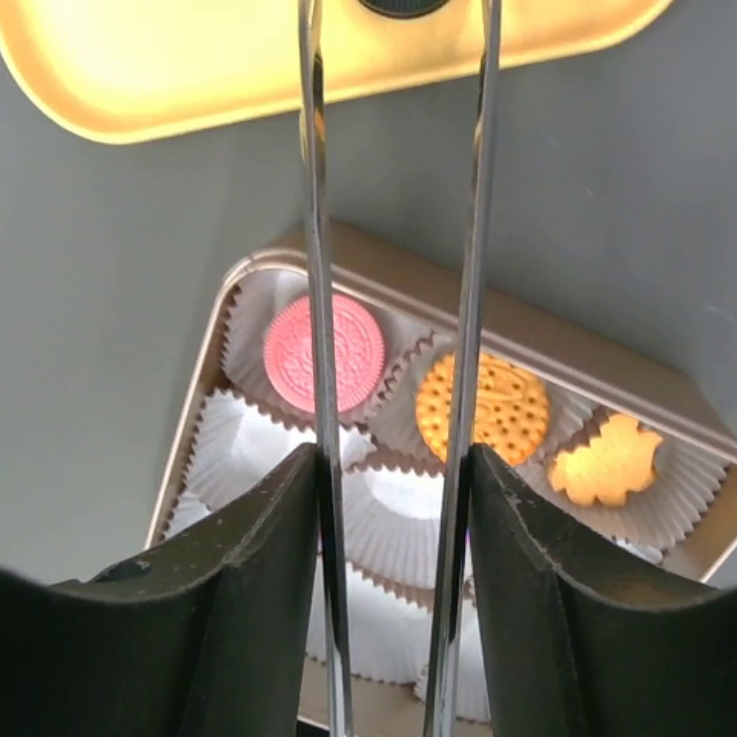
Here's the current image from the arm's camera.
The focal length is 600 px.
Operator: Turn this picture upside down. Is the pink cookie at (360, 349) then on the right or left of the scalloped orange cookie at (510, 403)?
Robot: right
Operator: If the pink cookie at (360, 349) started tipping sideways toward the scalloped orange cookie at (510, 403), which side of the pink cookie at (360, 349), left or right as the camera sees it, would need a brace?
Robot: right
